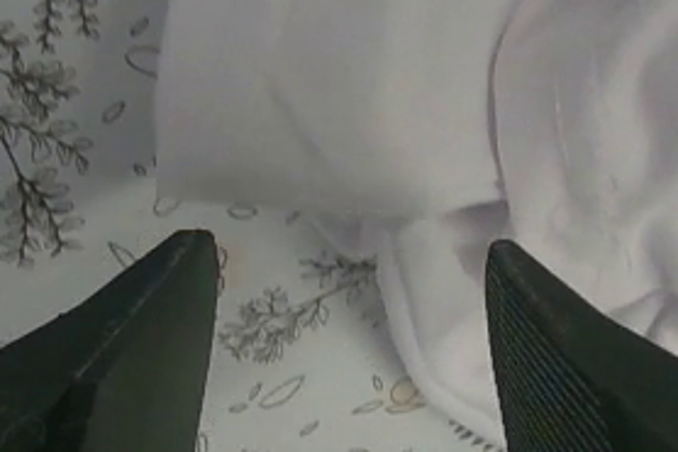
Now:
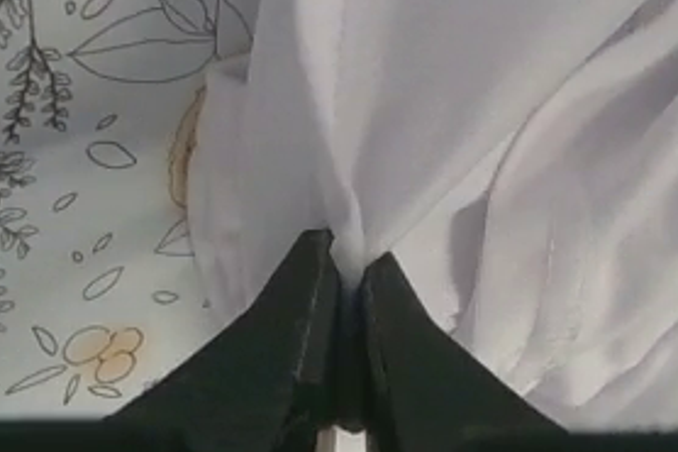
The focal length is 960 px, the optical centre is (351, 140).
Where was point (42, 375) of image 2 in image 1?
hidden
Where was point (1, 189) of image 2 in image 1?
[46, 101]
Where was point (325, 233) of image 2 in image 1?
moved
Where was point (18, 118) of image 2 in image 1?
[48, 28]
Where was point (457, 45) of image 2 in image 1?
out of view
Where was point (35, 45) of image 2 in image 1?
out of view
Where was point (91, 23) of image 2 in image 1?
out of view
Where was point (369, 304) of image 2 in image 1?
on the gripper
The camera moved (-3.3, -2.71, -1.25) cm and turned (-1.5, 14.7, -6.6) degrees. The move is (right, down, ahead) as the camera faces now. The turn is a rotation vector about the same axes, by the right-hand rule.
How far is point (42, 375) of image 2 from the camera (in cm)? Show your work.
Same point in image 1: hidden, so can't triangulate
Depth by eye ≈ 18.3 cm
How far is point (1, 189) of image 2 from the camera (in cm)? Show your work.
Same point in image 1: (46, 101)
Lens distortion: small
With the camera's turn undone = (46, 101) rotated by (1.5, -14.7, 6.6) degrees = (-248, 14)
Parallax in x = -248 - 1 = -249 px
Pixels from centre = -248 - 351 = -599 px
Depth = (focal length · move right - pixels from centre · move ahead) / parallax = (960 · (-3.3) - (-599) · (-1.25)) / (-249) = (-3168 - 748.75) / (-249) = -3916.75 / (-249) = 15.7 cm
